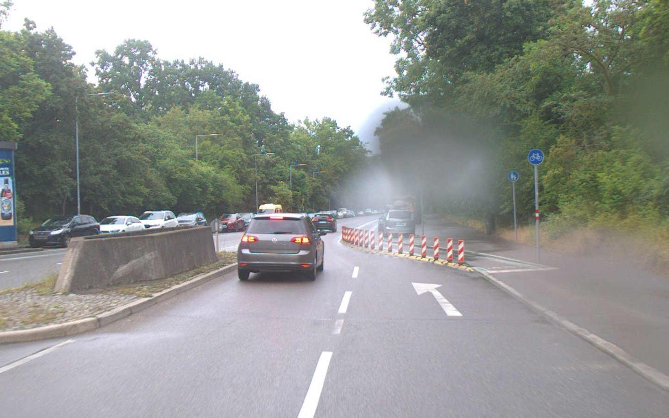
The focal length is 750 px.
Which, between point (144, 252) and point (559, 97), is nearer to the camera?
point (144, 252)

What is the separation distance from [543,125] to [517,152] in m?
7.59

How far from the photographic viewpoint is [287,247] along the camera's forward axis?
15.3 metres

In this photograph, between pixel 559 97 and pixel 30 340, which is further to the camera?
pixel 559 97

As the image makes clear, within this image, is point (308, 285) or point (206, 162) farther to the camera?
point (206, 162)

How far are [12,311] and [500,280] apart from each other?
9.93 meters

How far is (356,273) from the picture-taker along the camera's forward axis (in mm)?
18445

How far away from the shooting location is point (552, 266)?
19.2 metres

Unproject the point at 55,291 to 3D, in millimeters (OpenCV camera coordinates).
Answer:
(-4560, 1294, 12324)

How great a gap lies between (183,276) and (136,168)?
44070 millimetres

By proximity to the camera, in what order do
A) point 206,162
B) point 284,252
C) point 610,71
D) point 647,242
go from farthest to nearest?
point 206,162 → point 610,71 → point 647,242 → point 284,252

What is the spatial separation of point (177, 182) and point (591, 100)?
128ft

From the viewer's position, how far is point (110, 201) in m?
49.9

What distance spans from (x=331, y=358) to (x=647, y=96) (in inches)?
1075

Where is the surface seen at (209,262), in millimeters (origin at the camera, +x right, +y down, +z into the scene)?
(-3086, 1252, 18562)

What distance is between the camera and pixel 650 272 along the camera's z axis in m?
16.1

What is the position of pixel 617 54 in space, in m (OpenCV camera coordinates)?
(10.82, -5.62, 28.38)

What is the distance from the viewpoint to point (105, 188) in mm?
49206

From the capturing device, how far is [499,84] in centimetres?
3612

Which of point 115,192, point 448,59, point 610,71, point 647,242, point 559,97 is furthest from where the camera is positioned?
point 115,192

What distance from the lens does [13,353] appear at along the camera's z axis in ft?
27.7

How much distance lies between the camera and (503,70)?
3749 cm

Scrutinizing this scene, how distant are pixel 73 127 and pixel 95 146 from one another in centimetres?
463
